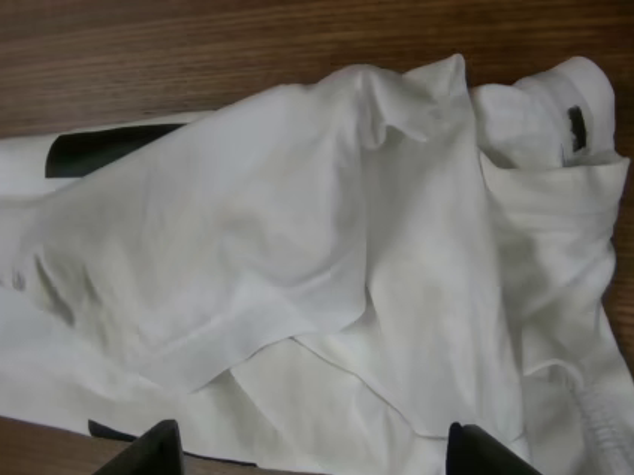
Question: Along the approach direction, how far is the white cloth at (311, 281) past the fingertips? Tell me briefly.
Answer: The white cloth: 7.3 cm.

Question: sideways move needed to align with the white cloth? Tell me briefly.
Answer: Probably 0.5 cm left.

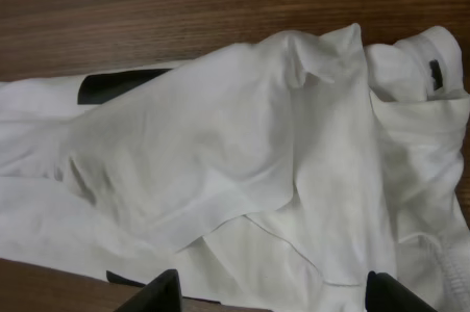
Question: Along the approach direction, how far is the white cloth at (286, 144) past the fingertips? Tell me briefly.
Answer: The white cloth: 7.7 cm.

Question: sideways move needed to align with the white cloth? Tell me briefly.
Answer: Probably 0.2 cm right.

